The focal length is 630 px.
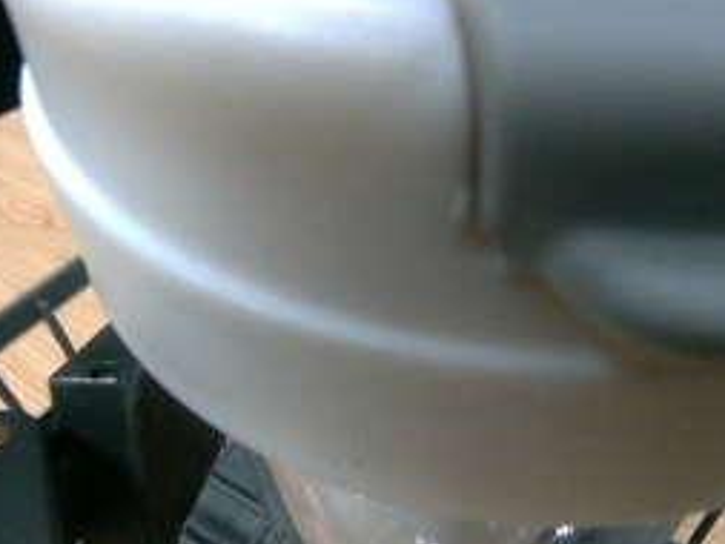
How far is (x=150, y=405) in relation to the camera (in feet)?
0.243

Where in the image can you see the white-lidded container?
[396, 256]

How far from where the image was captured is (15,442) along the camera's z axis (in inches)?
2.59

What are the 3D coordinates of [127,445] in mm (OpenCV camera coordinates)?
(-26, 20, 72)

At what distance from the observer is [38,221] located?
1.228ft

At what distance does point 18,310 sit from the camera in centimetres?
17.9

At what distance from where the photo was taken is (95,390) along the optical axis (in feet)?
0.230

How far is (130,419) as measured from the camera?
2.80 inches

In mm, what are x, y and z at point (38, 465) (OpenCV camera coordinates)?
(-31, 19, 62)

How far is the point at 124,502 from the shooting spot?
0.074 meters

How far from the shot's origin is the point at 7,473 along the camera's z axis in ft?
0.202
